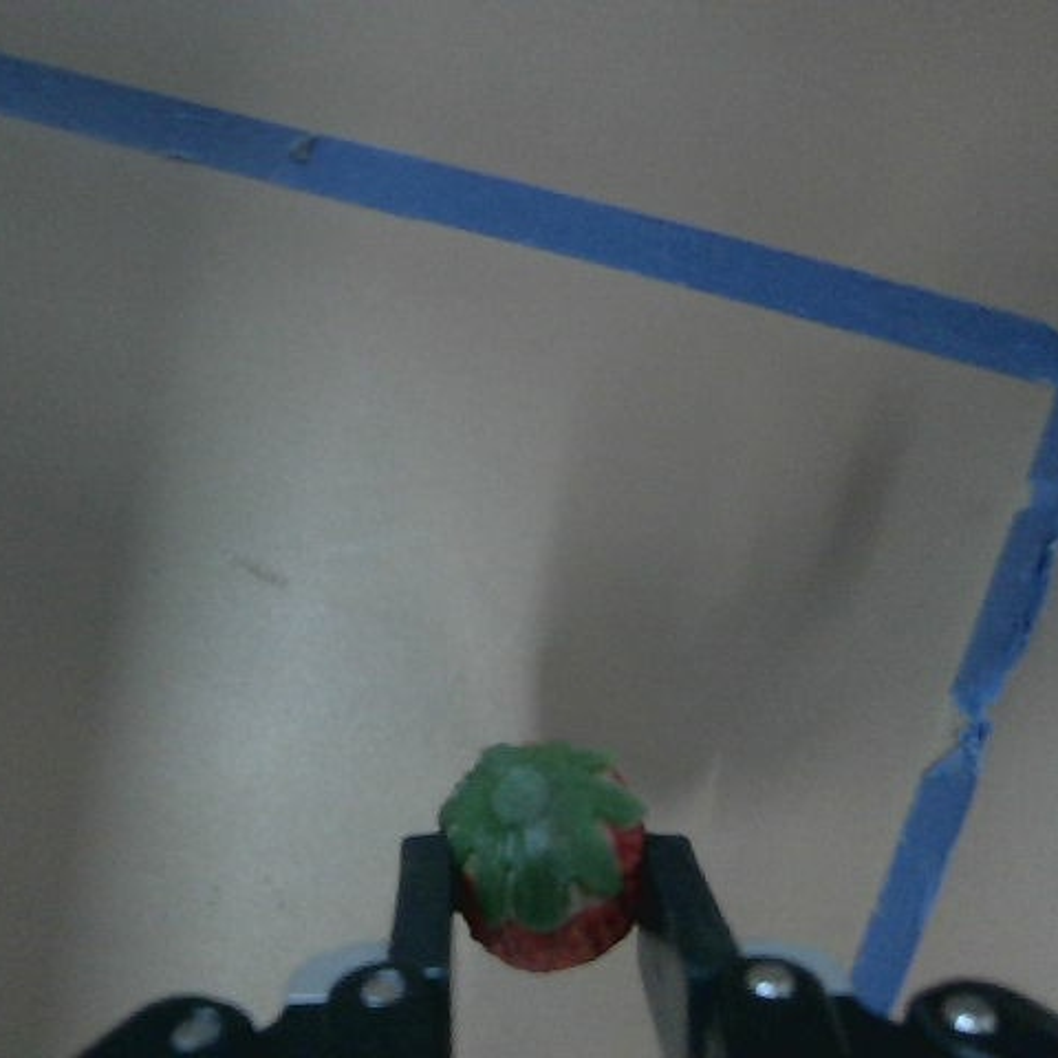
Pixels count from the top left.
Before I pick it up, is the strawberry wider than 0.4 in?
yep
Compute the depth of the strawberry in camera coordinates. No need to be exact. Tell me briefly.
Measured from the camera, the strawberry is 5 in away.
